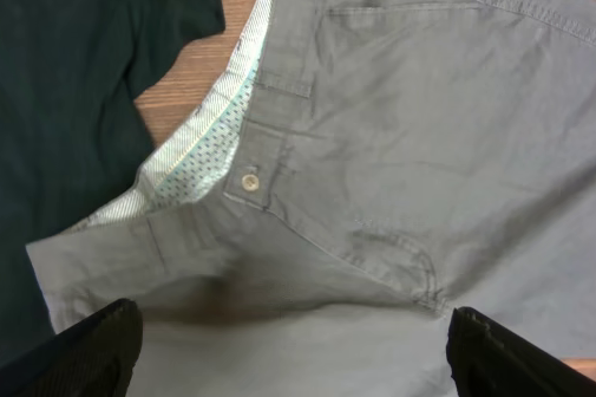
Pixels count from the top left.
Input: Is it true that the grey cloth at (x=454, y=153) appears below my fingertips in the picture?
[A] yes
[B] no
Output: [B]
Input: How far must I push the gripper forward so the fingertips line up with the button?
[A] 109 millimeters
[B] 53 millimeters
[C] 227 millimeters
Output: [C]
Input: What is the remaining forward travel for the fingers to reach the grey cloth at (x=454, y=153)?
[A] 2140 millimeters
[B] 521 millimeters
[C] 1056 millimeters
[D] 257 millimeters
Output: [D]
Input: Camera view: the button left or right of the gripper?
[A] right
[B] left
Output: [B]
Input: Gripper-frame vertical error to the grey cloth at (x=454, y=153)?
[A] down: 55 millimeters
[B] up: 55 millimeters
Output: [A]
